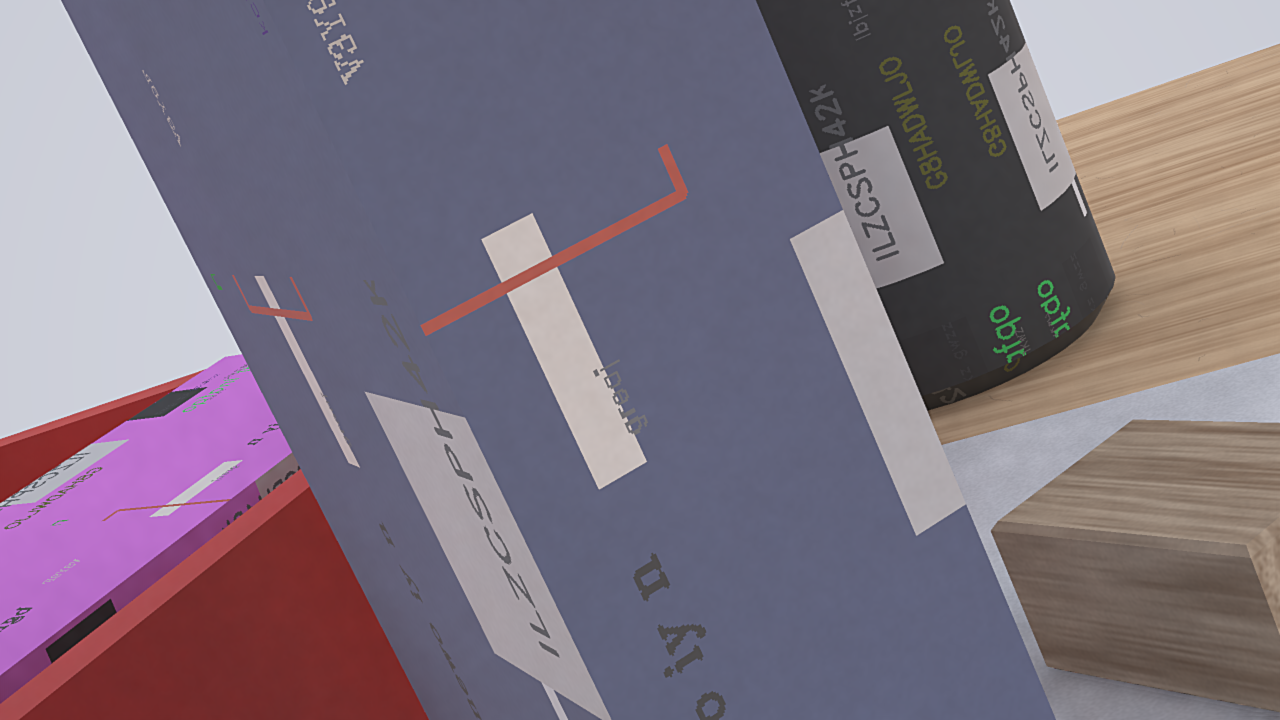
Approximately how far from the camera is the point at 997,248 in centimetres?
41.1

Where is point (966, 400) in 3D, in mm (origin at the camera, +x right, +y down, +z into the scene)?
(77, 10, 423)

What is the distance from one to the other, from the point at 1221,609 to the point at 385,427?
129mm

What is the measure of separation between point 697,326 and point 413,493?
0.040 m

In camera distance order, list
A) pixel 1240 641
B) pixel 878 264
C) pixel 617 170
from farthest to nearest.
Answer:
1. pixel 878 264
2. pixel 1240 641
3. pixel 617 170

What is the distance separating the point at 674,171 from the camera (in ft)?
0.500

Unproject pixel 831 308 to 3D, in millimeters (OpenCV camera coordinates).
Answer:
(17, -5, 159)

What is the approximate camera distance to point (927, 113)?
0.403m

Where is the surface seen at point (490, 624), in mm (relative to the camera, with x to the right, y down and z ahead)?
(-15, 26, 177)

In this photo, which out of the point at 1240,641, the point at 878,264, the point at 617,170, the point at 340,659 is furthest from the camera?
the point at 878,264

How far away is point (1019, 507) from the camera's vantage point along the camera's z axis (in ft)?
0.918

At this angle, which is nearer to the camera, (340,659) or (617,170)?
(617,170)

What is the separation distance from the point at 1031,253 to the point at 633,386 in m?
0.280

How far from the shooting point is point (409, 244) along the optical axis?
143mm

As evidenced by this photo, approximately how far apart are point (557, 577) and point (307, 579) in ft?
0.439

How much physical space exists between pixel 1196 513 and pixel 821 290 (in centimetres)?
11.5

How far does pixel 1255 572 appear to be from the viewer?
23.6cm

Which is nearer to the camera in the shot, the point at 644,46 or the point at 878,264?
the point at 644,46

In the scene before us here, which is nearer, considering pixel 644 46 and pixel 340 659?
pixel 644 46

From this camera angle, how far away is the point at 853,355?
0.160 metres

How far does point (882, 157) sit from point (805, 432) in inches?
10.00

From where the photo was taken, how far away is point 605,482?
0.151 metres

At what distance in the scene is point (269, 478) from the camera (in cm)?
31.4
